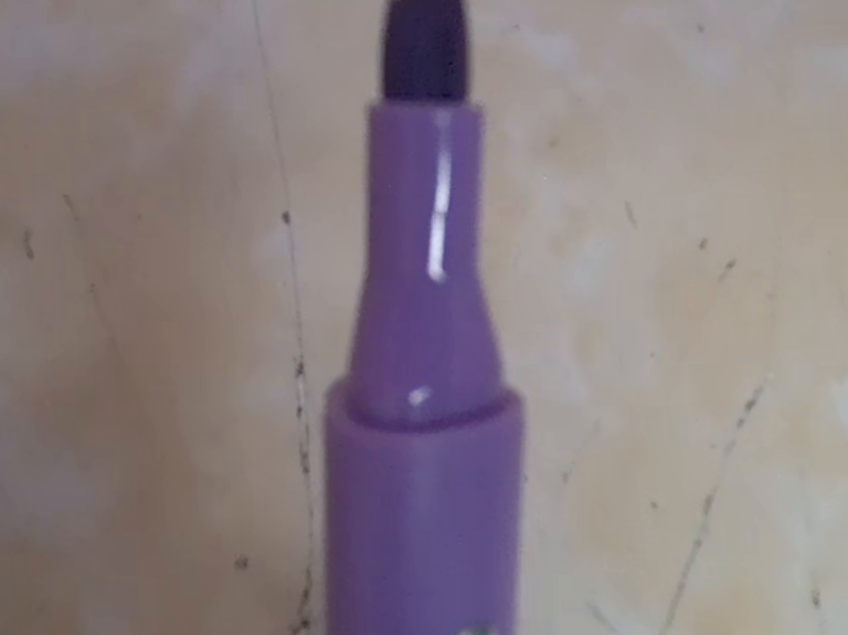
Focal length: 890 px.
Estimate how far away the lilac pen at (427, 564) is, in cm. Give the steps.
Physical size ≈ 1.4 cm
Opposite edges: (327, 564), (516, 564)
Size in the image = 516 - 327 = 189 px
Distance from the camera = focal length * physical size / size in the image = 890 * 1.4 / 189 = 6.6 cm
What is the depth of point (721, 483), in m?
0.131
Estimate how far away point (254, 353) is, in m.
0.126
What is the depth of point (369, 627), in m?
0.062
